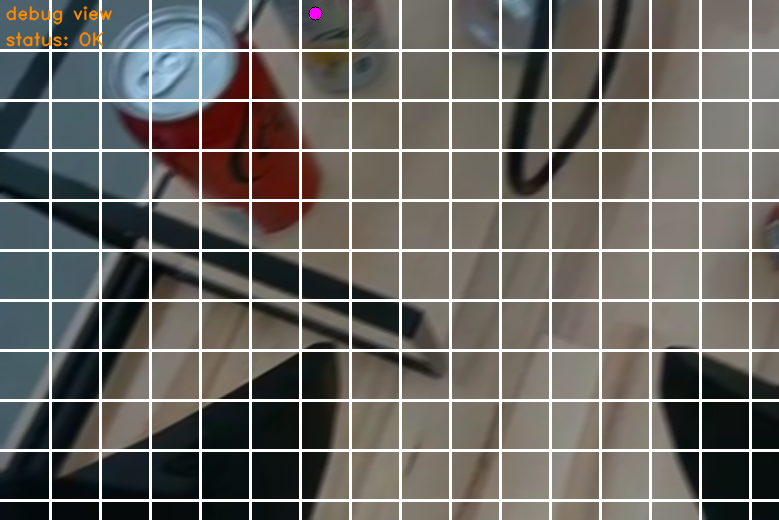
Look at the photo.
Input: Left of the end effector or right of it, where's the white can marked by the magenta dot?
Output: left
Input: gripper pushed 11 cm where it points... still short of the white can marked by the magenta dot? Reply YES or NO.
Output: YES
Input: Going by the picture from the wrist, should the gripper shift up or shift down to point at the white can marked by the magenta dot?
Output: up
